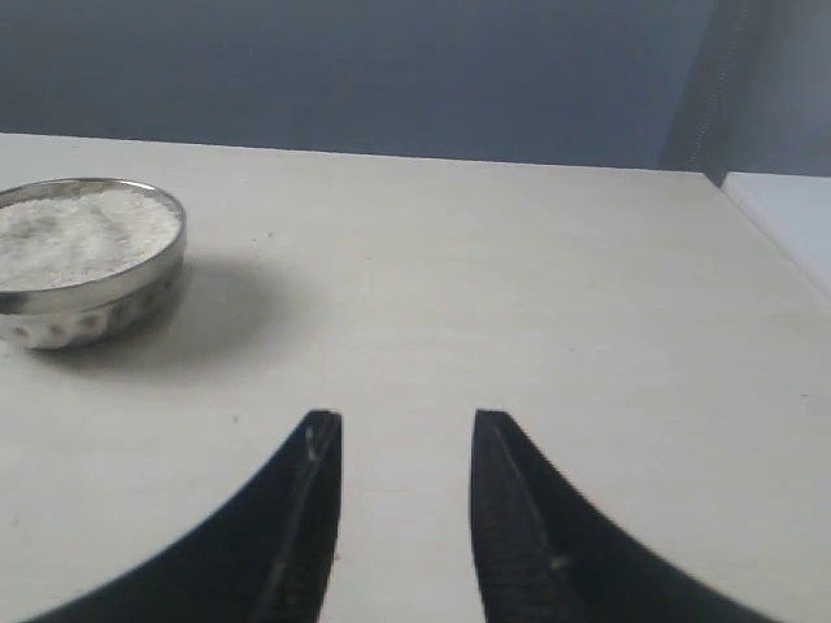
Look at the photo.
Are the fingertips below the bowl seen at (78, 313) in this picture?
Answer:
Yes.
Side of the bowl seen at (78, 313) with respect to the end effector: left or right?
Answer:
Left.
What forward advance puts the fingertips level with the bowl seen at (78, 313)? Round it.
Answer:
About 22 centimetres.
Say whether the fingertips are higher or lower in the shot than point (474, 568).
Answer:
Higher.
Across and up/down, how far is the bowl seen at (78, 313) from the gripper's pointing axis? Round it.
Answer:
Left 18 centimetres, down 7 centimetres.
